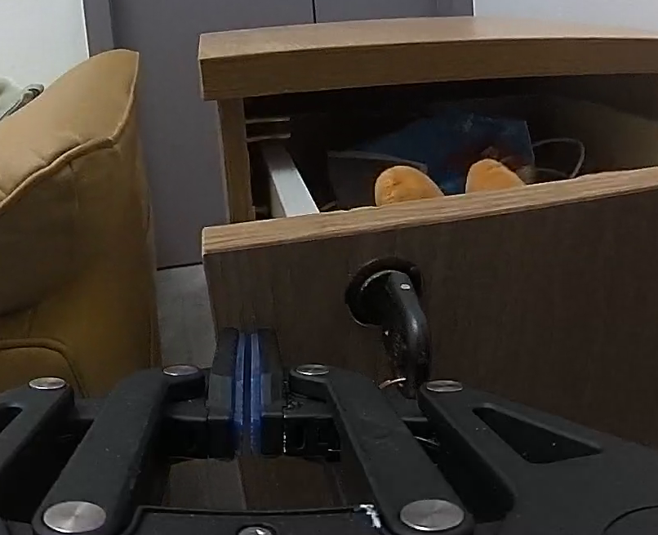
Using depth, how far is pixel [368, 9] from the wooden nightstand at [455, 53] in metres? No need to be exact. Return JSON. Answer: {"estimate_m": 1.18}
